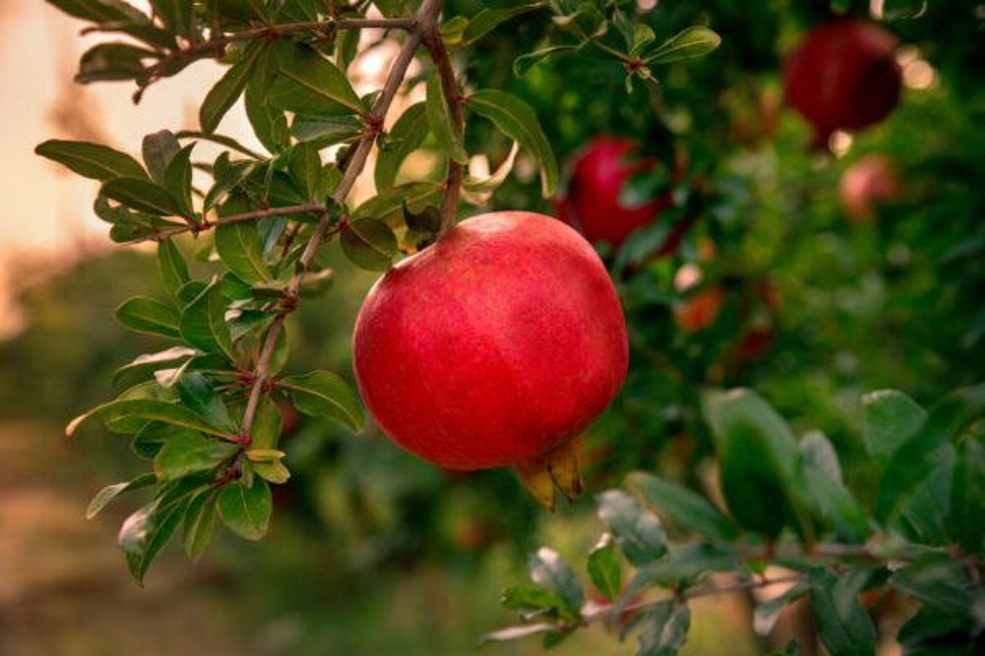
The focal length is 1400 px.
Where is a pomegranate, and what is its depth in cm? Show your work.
Location: (494, 346)
Edge pixels: (376, 419), (606, 274)
Apparent size = sqrt((606 - 376)**2 + (419 - 274)**2) = 272 px
True size ~ 9.1 cm
Distance from the camera = focal length * true size / apparent size = 1400 * 9.1 / 272 = 46.8 cm
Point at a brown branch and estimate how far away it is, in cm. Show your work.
Location: (268, 33)
Edge pixels: (146, 69), (412, 17)
Apparent size = sqrt((412 - 146)**2 + (69 - 17)**2) = 271 px
True size ~ 8.1 cm
Distance from the camera = focal length * true size / apparent size = 1400 * 8.1 / 271 = 41.8 cm
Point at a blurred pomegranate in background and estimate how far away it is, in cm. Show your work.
Location: (604, 194)
Edge pixels: (578, 156), (665, 255)
Apparent size = sqrt((665 - 578)**2 + (255 - 156)**2) = 132 px
True size ~ 7.2 cm
Distance from the camera = focal length * true size / apparent size = 1400 * 7.2 / 132 = 76.4 cm
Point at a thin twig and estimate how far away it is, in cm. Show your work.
Location: (455, 109)
Edge pixels: (435, 30), (453, 225)
Apparent size = sqrt((453 - 435)**2 + (225 - 30)**2) = 196 px
True size ~ 6.6 cm
Distance from the camera = focal length * true size / apparent size = 1400 * 6.6 / 196 = 47.1 cm
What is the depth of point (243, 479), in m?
0.441
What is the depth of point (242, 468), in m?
0.442
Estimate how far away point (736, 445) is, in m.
0.392
